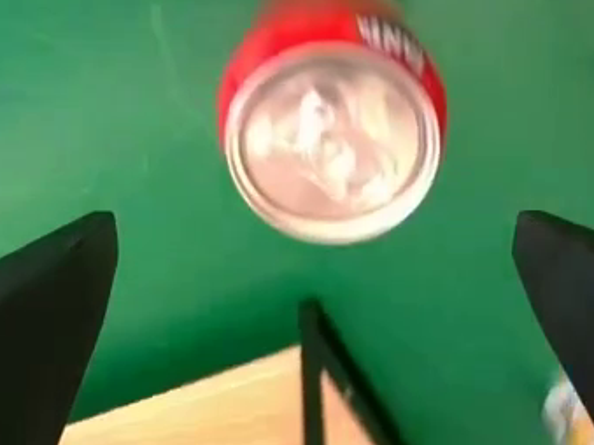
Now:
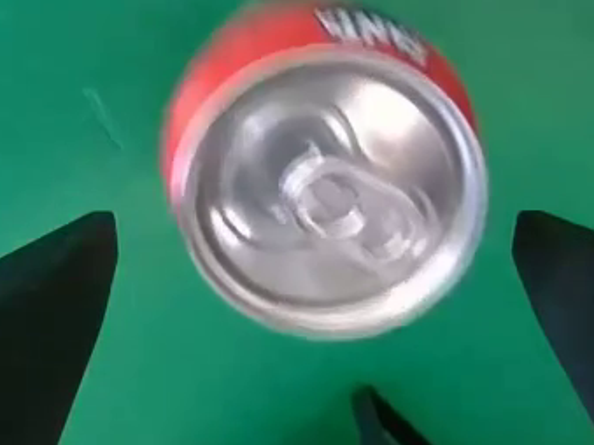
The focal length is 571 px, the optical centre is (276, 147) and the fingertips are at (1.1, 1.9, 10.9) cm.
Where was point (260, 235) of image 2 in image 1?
[275, 157]
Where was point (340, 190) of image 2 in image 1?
[336, 140]
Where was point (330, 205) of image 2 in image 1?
[327, 149]
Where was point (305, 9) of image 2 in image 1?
[348, 10]
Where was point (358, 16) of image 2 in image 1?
[385, 26]
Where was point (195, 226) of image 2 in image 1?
[236, 137]
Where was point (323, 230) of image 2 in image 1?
[318, 164]
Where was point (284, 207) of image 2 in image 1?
[298, 145]
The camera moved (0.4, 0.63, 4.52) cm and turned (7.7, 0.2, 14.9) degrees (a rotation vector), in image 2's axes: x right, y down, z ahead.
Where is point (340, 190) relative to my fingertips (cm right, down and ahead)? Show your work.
Same point in image 1: (336, 140)
Lens distortion: small
With the camera's turn undone = (336, 140) rotated by (-7.7, -0.2, -14.9) degrees = (340, 201)
Disparity in y = 201 − 190 = 11 px
Pixels from centre = 201 − 147 = 54 px
Depth = (focal length × move down − pixels from centre × move ahead) / disparity = (571 × 0.63 − 54 × 4.52) / 11 = (359.73 − 244.08) / 11 = 115.65 / 11 = 10.5 cm
Right of the camera = (x − centre x) × depth / focal length = (340 − 276) × 10.5 / 571 = 1.2 cm
Down from the camera = (y − centre y) × depth / focal length = (190 − 147) × 10.5 / 571 = 0.8 cm
From the fingertips = (right, down, depth) − fingertips = (1.2, 0.8, 10.5) − (1.1, 1.9, 10.9) = (0.1, -1.1, -0.4) cm
Would the fingertips close on that exact spot? maybe
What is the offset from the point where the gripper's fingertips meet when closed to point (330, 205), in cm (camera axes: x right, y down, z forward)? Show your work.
Same point in image 1: (327, 149)
Lens distortion: small
With the camera's turn undone = (327, 149) rotated by (-7.7, -0.2, -14.9) degrees = (334, 212)
Disparity in y = 212 − 205 = 7 px, too small to triangulate
Depth by eye ≈ 10.5 cm
Right of the camera = (x − centre x) × depth / focal length = (330 − 276) × 10.5 / 571 = 1.0 cm
Down from the camera = (y − centre y) × depth / focal length = (205 − 147) × 10.5 / 571 = 1.1 cm
From the fingertips = (right, down, depth) − fingertips = (1.0, 1.1, 10.5) − (1.1, 1.9, 10.9) = (-0.1, -0.8, -0.4) cm
Would the fingertips close on that exact spot? yes
